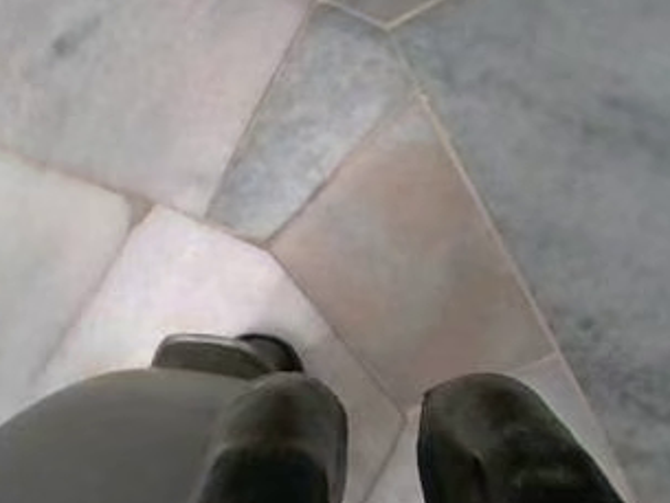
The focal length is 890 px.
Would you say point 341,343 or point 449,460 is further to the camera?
point 341,343

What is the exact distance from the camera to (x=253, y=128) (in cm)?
63.1

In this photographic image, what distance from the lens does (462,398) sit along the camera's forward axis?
88 millimetres

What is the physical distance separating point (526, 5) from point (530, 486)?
1.993 ft

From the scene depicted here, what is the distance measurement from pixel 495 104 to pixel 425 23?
0.07 m

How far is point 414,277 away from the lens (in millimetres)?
631

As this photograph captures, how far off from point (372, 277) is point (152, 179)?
170 millimetres

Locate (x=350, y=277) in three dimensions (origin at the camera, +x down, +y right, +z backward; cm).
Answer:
(2.0, 1.1, -63.1)

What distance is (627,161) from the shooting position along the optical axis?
0.63m

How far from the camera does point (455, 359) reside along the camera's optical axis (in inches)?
24.80

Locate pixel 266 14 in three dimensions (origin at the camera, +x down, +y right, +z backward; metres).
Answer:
(-0.162, -0.047, -0.632)

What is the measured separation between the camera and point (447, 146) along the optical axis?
0.63m

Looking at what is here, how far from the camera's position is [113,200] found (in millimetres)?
628

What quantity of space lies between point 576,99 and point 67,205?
36.5 centimetres

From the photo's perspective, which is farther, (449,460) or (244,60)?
(244,60)

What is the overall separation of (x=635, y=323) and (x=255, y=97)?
0.31 metres

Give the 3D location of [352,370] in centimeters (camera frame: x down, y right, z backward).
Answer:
(8.6, 1.3, -63.0)

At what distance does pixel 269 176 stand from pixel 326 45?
0.324ft

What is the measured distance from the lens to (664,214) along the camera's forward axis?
63.4 cm

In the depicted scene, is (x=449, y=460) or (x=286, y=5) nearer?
(x=449, y=460)

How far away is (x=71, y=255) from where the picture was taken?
2.057ft
